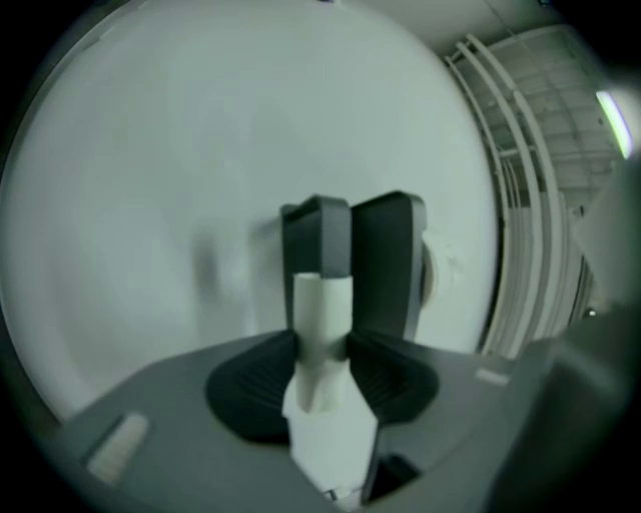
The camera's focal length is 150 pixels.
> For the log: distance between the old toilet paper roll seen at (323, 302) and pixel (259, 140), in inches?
about 6.9in
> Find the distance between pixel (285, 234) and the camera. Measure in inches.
about 5.7in
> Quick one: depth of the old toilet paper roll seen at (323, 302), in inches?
about 3.2in
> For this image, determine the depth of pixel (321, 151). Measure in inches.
about 6.4in
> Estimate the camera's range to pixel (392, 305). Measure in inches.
about 4.6in
